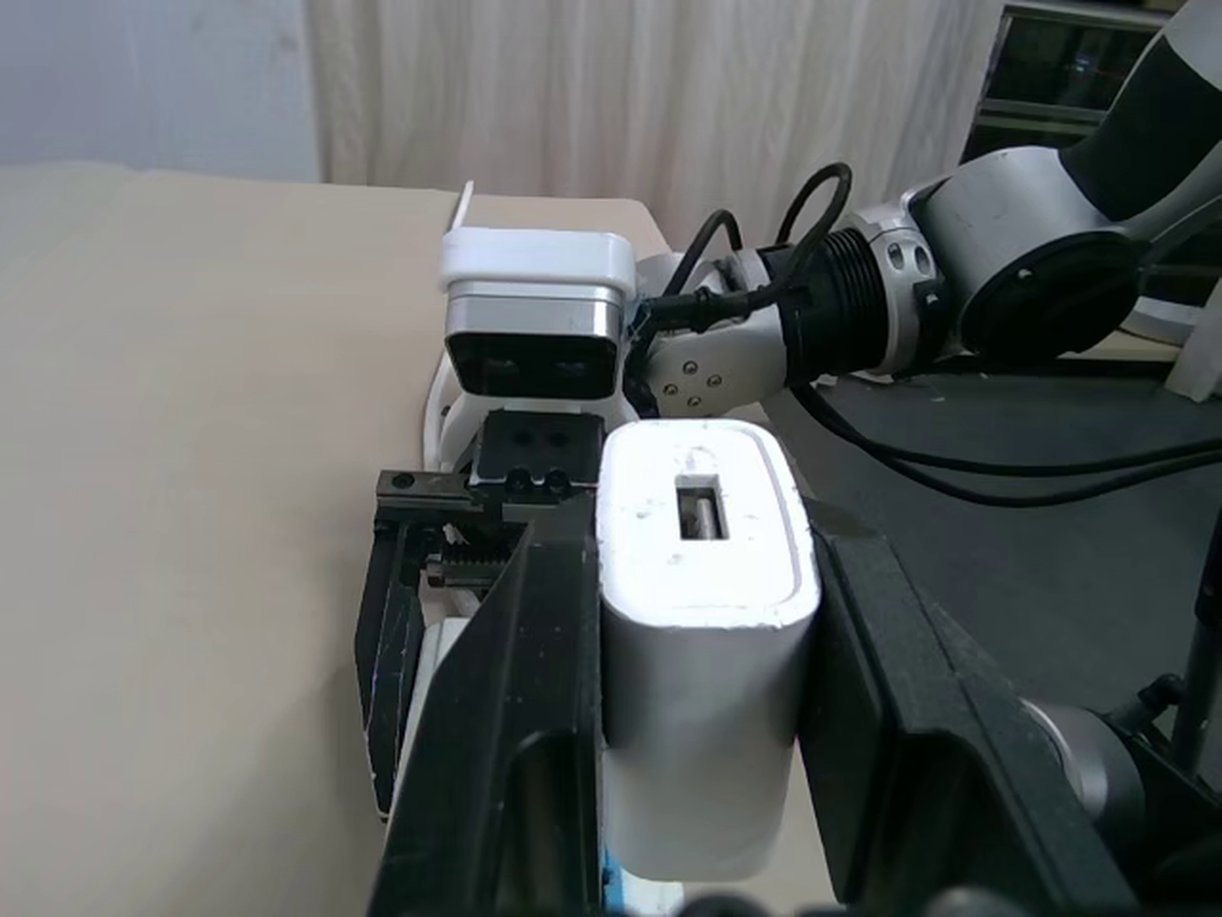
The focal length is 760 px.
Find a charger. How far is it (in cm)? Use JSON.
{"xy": [701, 633], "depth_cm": 7.0}
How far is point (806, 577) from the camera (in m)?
0.074
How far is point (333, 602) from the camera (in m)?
0.247
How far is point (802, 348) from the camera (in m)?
0.285
